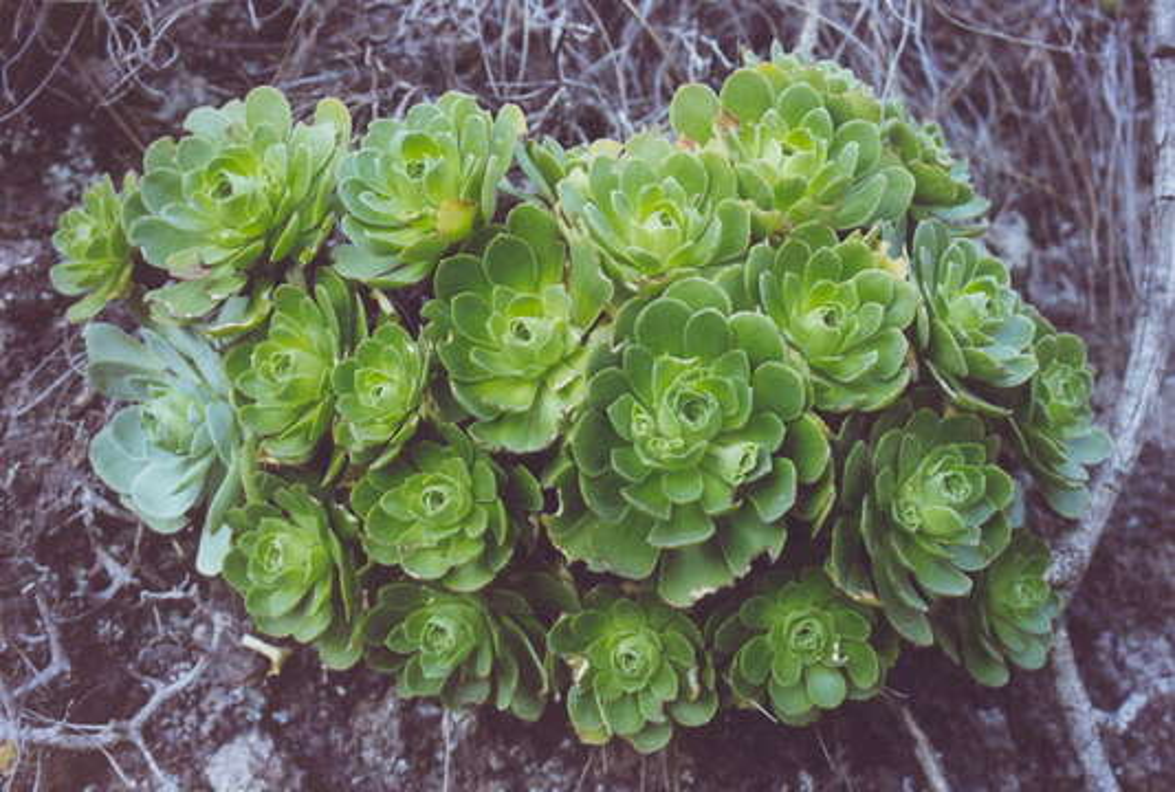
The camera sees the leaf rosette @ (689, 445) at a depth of 806 millimetres.
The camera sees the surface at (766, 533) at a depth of 815 millimetres.
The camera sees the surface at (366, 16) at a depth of 1175 millimetres.
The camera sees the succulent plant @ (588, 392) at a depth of 810 millimetres.
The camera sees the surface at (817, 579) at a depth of 866 millimetres.
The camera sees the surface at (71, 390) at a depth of 1058 millimetres.
